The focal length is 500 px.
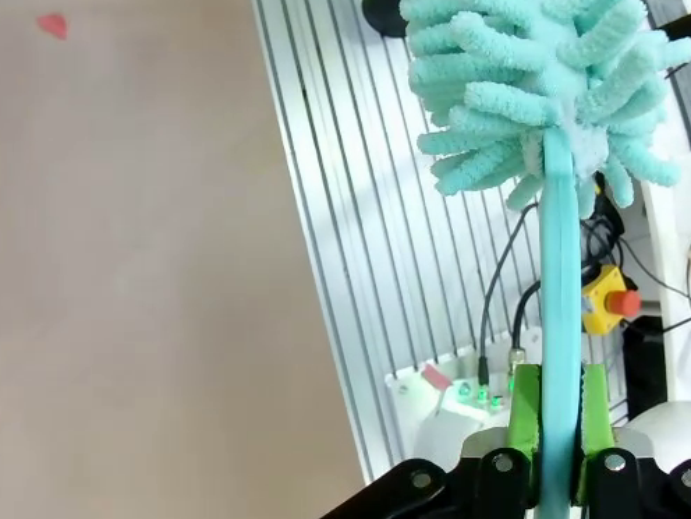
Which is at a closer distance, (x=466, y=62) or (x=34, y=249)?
(x=466, y=62)

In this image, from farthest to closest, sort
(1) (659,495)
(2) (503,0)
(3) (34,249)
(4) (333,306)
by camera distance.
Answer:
1. (4) (333,306)
2. (3) (34,249)
3. (2) (503,0)
4. (1) (659,495)

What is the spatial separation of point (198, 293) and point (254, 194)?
0.100 m

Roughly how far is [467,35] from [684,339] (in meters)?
0.632

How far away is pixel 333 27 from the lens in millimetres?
506

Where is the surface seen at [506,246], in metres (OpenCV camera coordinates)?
(0.190, -0.017, 0.575)

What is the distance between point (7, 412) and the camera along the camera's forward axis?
31.7 cm

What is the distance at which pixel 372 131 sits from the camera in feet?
1.688

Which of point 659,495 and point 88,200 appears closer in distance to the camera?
point 659,495

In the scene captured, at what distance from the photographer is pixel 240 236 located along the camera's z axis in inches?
16.67

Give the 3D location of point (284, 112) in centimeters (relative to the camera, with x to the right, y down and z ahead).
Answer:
(-5.8, -14.2, 46.9)

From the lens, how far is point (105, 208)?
14.80 inches

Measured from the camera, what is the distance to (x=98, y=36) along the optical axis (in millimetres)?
386

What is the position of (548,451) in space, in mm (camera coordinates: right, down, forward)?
(52, 49, 115)

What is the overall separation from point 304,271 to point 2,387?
27.6 centimetres

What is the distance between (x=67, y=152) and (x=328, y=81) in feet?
0.873

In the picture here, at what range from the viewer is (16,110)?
1.142 ft

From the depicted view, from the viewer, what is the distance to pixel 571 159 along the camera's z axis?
125 mm

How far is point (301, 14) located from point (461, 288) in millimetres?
344

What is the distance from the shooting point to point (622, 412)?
0.666 m

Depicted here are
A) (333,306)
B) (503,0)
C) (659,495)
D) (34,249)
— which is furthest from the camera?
(333,306)

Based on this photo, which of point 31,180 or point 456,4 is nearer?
point 456,4
